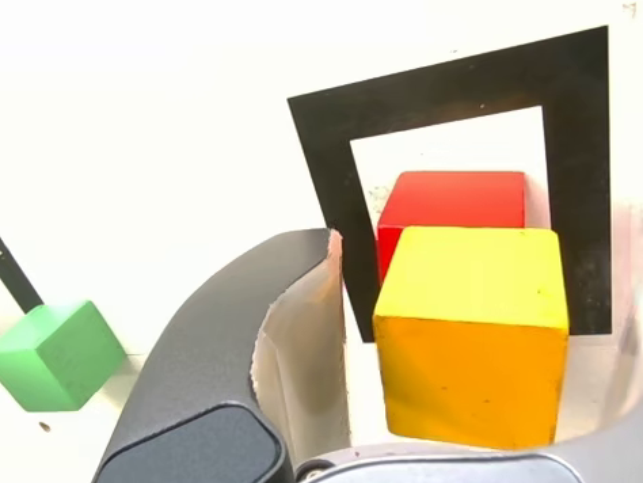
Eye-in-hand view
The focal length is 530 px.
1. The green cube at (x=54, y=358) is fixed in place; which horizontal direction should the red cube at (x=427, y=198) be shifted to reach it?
Left
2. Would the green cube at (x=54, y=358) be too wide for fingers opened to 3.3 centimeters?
Yes
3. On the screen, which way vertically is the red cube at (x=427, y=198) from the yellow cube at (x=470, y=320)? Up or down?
Up
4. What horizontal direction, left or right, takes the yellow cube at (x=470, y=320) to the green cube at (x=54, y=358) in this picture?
Left
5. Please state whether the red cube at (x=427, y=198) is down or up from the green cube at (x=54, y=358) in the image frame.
Up
